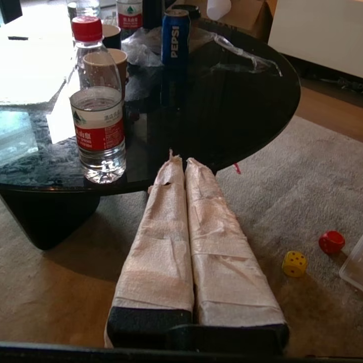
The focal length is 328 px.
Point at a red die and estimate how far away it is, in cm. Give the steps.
Position in the image: (331, 242)
Edge pixels: (323, 251), (340, 234)
Span in the image = sqrt((340 - 323)^2 + (251 - 234)^2) = 24 px
True span ≈ 6.9 cm
Depth = focal length * true span / span in the image = 328 * 6.9 / 24 = 94.3 cm
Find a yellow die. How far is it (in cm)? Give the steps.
Position in the image: (293, 263)
Edge pixels: (292, 276), (297, 251)
Span in the image = sqrt((297 - 292)^2 + (276 - 251)^2) = 25 px
True span ≈ 6.9 cm
Depth = focal length * true span / span in the image = 328 * 6.9 / 25 = 90.5 cm
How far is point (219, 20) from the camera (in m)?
2.00
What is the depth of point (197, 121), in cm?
62.0
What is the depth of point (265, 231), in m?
1.00
